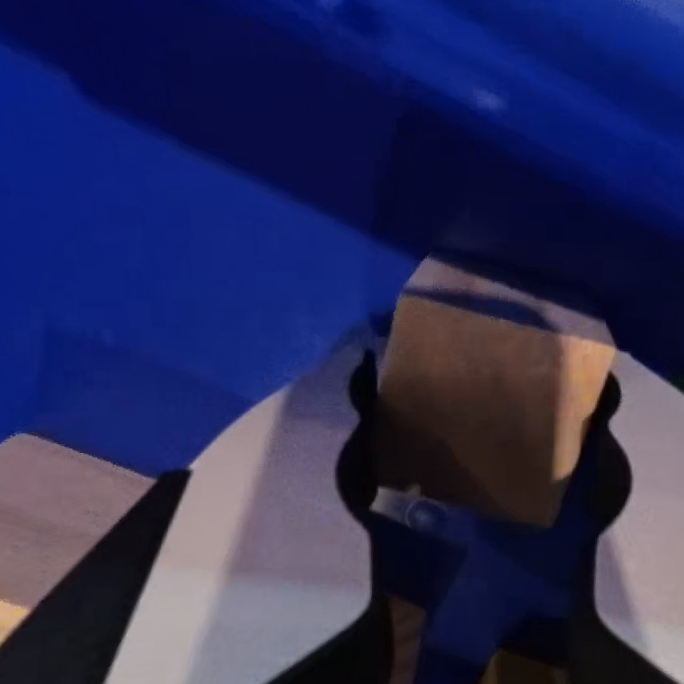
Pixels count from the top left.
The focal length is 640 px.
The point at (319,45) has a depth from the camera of 6 inches.
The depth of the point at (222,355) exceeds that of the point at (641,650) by 4 inches.
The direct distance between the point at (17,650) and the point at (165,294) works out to 4 inches.
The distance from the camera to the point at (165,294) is 7 inches.
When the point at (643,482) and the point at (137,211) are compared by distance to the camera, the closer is the point at (643,482).
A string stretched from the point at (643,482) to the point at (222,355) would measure 4 inches.
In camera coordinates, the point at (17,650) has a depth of 3 inches.
